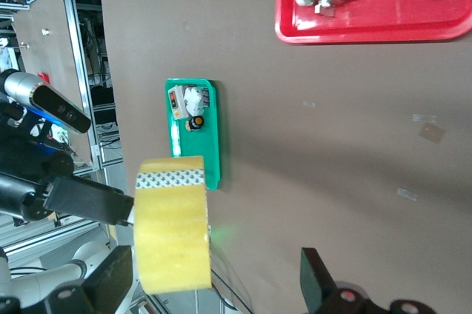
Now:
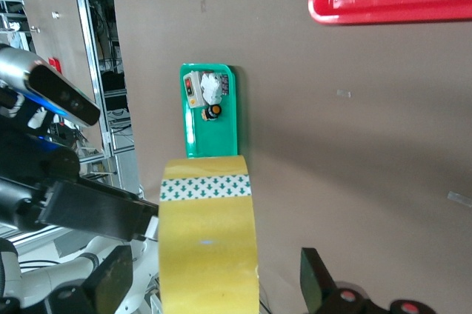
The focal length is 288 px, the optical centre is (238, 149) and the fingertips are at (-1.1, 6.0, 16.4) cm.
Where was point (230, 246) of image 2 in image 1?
[186, 220]
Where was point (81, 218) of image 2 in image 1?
[75, 205]
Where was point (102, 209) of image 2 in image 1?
[92, 199]
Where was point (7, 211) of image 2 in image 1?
[15, 202]
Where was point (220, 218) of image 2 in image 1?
[180, 201]
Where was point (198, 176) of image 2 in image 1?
[165, 170]
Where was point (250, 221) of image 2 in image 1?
[201, 202]
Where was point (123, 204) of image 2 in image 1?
[109, 195]
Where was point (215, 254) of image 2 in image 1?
[175, 226]
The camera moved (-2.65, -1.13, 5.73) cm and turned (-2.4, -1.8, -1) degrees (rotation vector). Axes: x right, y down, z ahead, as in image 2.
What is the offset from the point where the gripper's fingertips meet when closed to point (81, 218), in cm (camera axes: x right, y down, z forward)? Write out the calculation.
In image 1: (75, 205)
Lens distortion: small
Without the rotation = (75, 205) rotated by (2.4, 1.8, 1) degrees = (87, 189)
Disparity in y = 189 - 218 = -29 px
Pixels from centre = 189 - 149 = 40 px
Depth = (focal length · move down - pixels from centre · move ahead) / disparity = (288 · (-1.13) - 40 · 5.73) / (-29) = (-325.44 - 229.2) / (-29) = -554.64 / (-29) = 19.1 cm
Right of the camera = (x - centre x) · depth / focal length = (81 - 238) · 19.1 / 288 = -10.4 cm
Down from the camera = (y - centre y) · depth / focal length = (218 - 149) · 19.1 / 288 = 4.6 cm
From the fingertips = (right, down, depth) - fingertips = (-10.4, 4.6, 19.1) - (-1.1, 6.0, 16.4) = (-9.3, -1.4, 2.7) cm
Between the fingers? no
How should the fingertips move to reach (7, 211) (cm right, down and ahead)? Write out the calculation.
In image 1: (15, 202)
Lens distortion: small
Without the rotation = (15, 202) rotated by (2.4, 1.8, 1) degrees = (30, 185)
Disparity in y = 185 - 211 = -26 px
Pixels from centre = 185 - 149 = 36 px
Depth = (focal length · move down - pixels from centre · move ahead) / disparity = (288 · (-1.13) - 36 · 5.73) / (-26) = (-325.44 - 206.28) / (-26) = -531.72 / (-26) = 20.5 cm
Right of the camera ≈ -16.7 cm
Down from the camera ≈ 4.5 cm
From the fingertips = (right, down, depth) - fingertips = (-16.7, 4.5, 20.5) - (-1.1, 6.0, 16.4) = (-15.6, -1.5, 4.1) cm
Between the fingers? no
